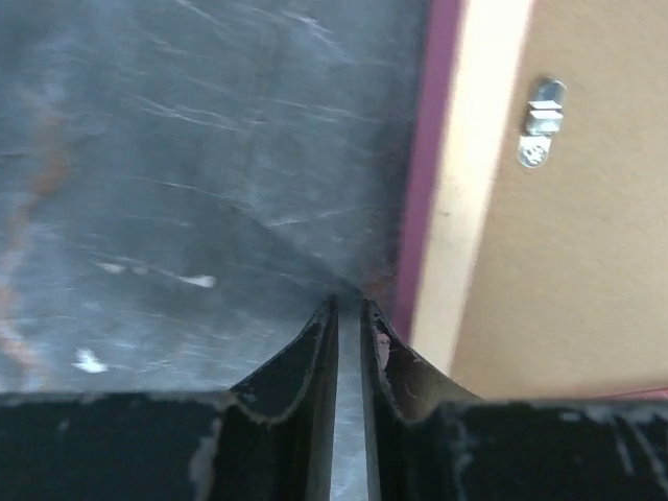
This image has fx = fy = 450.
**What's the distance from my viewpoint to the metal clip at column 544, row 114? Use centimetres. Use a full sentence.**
From the viewpoint of this photo, the metal clip at column 544, row 114 is 12.2 centimetres away.

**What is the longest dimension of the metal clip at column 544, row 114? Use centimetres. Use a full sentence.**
Tip to tip, the metal clip at column 544, row 114 measures about 2.4 centimetres.

